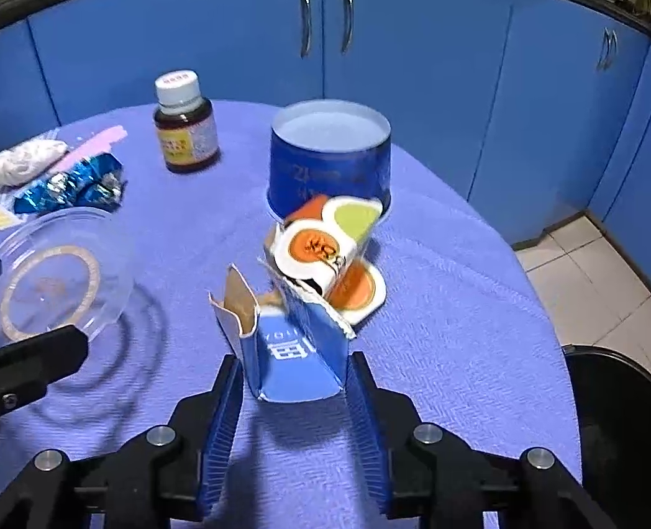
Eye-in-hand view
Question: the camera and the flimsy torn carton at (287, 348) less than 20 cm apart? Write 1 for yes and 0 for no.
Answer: 1

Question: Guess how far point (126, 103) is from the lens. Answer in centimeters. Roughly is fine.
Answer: Roughly 41 cm.

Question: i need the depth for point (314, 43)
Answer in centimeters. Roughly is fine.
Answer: It's roughly 46 cm from the lens.

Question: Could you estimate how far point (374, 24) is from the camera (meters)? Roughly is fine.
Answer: About 0.46 m.

